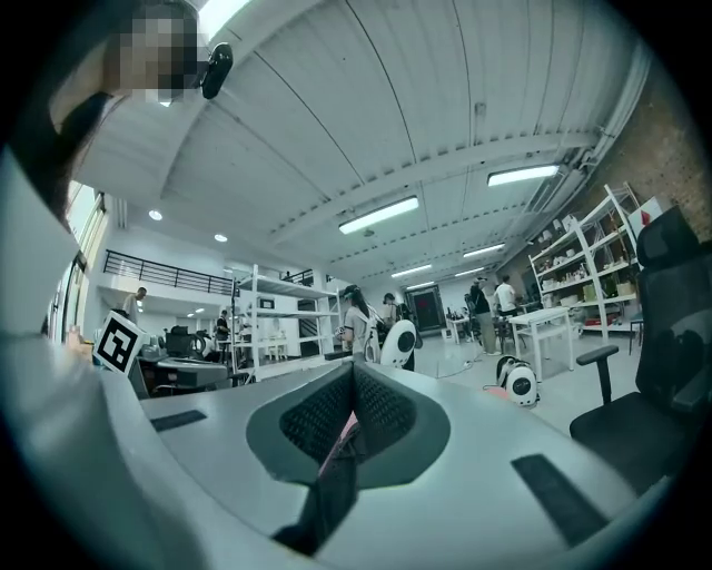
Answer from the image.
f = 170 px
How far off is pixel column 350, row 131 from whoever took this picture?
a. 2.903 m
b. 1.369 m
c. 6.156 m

b. 1.369 m

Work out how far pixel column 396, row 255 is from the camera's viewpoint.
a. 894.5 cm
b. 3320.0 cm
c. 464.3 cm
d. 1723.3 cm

c. 464.3 cm

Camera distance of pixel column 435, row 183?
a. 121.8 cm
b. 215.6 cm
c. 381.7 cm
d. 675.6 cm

b. 215.6 cm

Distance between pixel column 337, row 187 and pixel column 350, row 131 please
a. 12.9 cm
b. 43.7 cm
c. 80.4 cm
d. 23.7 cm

c. 80.4 cm

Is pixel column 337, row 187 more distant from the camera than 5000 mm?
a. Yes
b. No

b. No

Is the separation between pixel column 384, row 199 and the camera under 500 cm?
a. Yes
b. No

a. Yes

